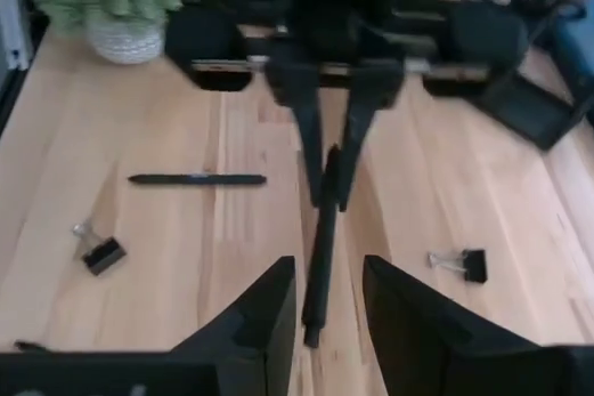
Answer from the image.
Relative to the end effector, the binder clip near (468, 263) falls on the right.
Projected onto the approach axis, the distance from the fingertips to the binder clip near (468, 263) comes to 0.23 m.
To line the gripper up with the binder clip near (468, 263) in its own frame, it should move 0.16 m to the right and 0.13 m down.
